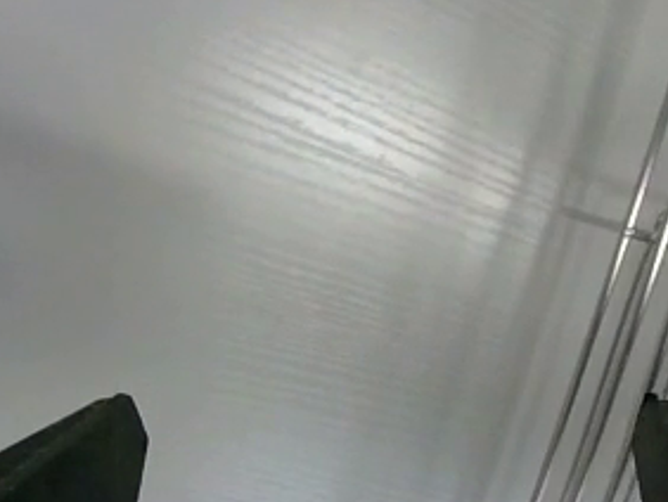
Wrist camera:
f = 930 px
### Now find how far the surface at <209, 365> is from the surface at <586, 74>. Use centimeters.
They're about 17.0 centimetres apart.

### Is the surface at <586, 74> in excess of 50 centimetres from the lens?
no

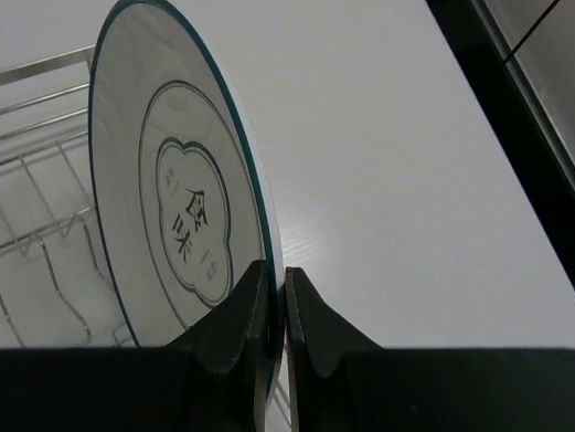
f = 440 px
### Now find how far the surface at <457, 189> is from the surface at <515, 58>. Use centimeters.
They're about 35.3 centimetres apart.

### Is the surface at <329, 346> in excess of 6 centimetres from the lens?
yes

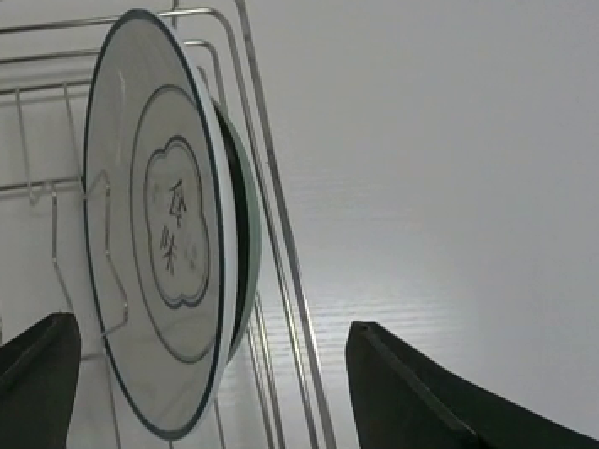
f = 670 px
### Now find how far the surface at <32, 422> is from the surface at <577, 198>. Use centimeters.
They're about 46.3 centimetres apart.

### Is the surface at <577, 198> in excess of 20 centimetres from the lens?
yes

